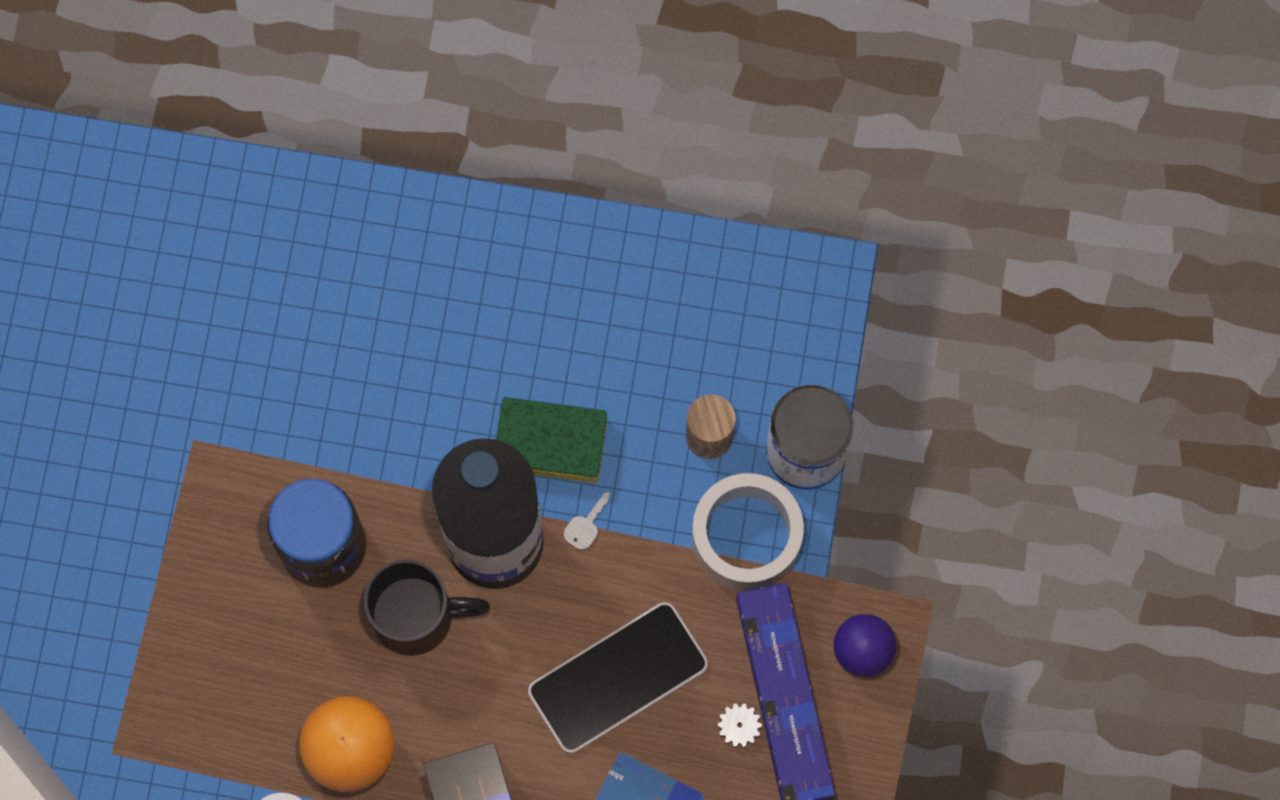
What depth would a depth sensor at the camera report for the can at pixel (x=809, y=437), in centimeters? Tell me briefly. -> Somewhere near 288 centimeters.
Find the depth of the spot at pixel (x=755, y=507). [centimeters] Tell me briefly. -> Its depth is about 298 centimeters.
I'd like the distance from the camera to the spot at pixel (x=815, y=734). [centimeters] Tell me briefly. -> It's roughly 289 centimeters from the lens.
Looking at this photo, what's the depth of the spot at pixel (x=501, y=573), in centimeters? Tell me briefly. -> Around 289 centimeters.
Range to the phone at pixel (x=617, y=677), in centimeters? Tell me briefly. -> 293 centimeters or so.
Find the depth of the mug at pixel (x=414, y=607). [centimeters] Tell me briefly. -> About 295 centimeters.
Between the bottle at pixel (x=489, y=512) and the spot at pixel (x=875, y=486), which is nearer the lens? Tell me briefly. -> The bottle at pixel (x=489, y=512) is nearer the lens.
